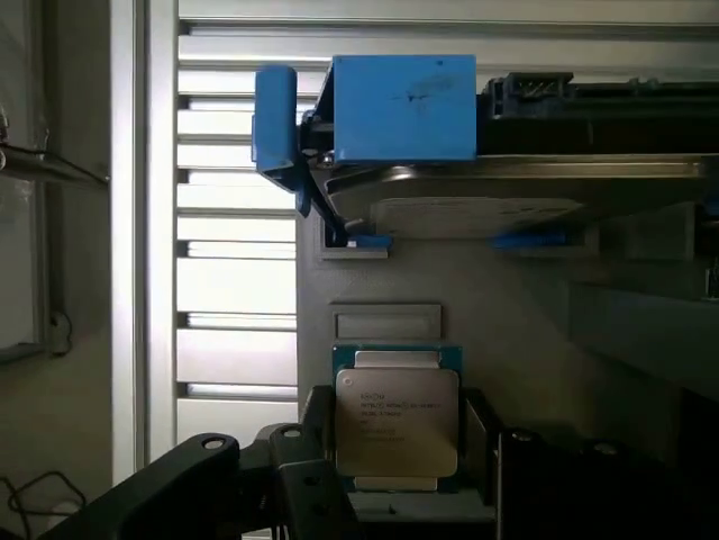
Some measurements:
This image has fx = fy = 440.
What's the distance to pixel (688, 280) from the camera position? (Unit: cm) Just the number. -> 22.0
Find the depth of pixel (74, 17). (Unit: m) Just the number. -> 1.023
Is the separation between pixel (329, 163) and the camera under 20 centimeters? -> Yes
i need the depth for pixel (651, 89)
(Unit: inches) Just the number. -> 3.3
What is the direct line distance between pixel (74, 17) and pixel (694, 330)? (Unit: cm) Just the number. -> 132.7
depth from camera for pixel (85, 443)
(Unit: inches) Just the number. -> 42.9
